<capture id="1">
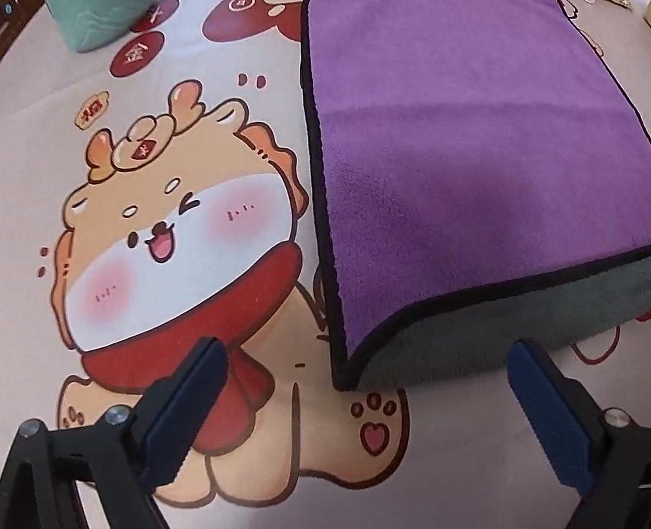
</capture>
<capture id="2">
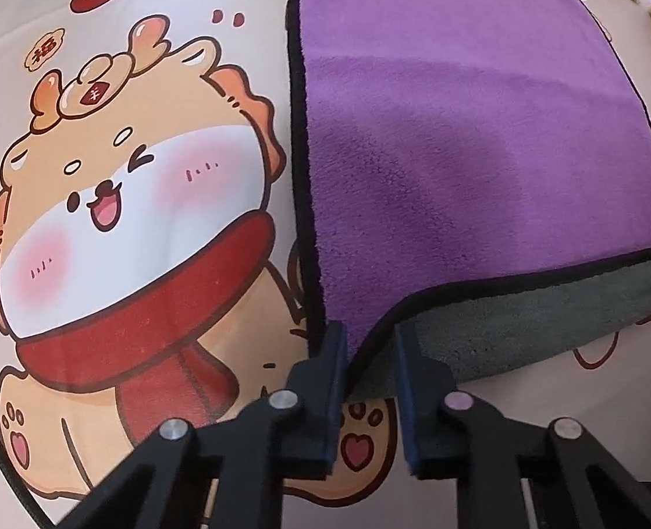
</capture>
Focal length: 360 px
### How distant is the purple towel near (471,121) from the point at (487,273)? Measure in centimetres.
roughly 8.0 cm

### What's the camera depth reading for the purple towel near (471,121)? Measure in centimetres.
roughly 16.3 cm

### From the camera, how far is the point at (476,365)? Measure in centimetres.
roughly 13.1 cm

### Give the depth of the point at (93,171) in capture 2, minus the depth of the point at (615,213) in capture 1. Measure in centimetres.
-3.5 cm

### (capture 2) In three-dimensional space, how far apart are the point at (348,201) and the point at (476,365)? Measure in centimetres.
roughly 8.6 cm

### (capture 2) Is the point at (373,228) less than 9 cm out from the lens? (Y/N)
N

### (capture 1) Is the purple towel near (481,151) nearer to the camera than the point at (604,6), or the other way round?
the purple towel near (481,151)

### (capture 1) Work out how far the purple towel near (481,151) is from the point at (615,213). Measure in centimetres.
roughly 10.7 cm

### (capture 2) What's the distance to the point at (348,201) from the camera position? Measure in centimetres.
roughly 14.7 cm

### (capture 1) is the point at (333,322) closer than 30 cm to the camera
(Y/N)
Y

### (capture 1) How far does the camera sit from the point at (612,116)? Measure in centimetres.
roughly 20.5 cm

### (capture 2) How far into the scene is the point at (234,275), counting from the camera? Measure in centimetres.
roughly 14.2 cm

